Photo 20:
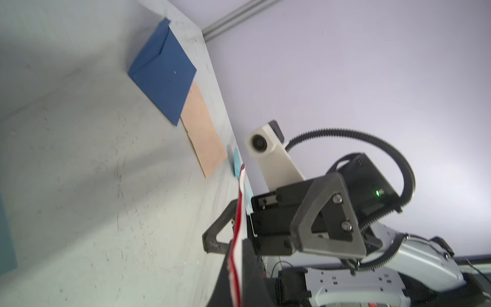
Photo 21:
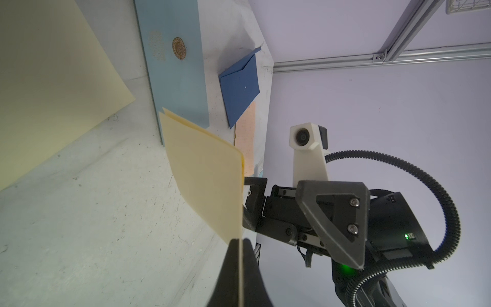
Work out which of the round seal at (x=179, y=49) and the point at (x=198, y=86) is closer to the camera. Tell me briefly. Looks like the round seal at (x=179, y=49).
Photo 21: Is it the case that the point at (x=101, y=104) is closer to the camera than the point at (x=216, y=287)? No
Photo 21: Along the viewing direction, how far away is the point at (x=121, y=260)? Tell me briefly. Estimated at 18.8 centimetres.
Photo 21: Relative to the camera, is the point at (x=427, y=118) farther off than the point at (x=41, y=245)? Yes
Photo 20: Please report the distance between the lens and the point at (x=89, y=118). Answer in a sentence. The point at (x=89, y=118) sits about 19.9 centimetres away.
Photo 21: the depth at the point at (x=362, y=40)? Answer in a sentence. The camera is 54.2 centimetres from the point at (x=362, y=40).
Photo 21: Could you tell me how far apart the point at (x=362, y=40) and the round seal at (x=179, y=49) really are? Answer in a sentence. It's about 59.4 centimetres.
